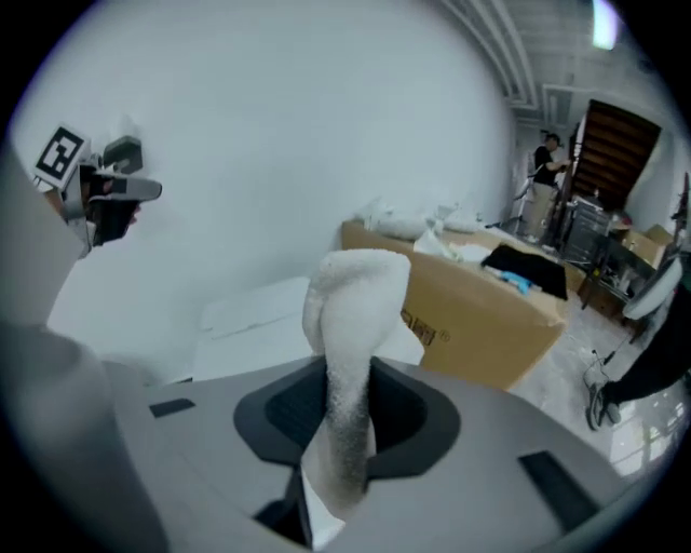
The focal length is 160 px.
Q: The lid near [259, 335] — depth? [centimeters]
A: 38.9cm or so.
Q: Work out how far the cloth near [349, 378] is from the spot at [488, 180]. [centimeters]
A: Looks like 254.3cm.
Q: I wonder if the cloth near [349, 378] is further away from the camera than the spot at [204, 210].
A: no
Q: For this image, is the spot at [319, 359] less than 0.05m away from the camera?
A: no
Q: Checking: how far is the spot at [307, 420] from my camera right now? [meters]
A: It's roughly 0.074m from the lens.
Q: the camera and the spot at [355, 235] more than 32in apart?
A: no
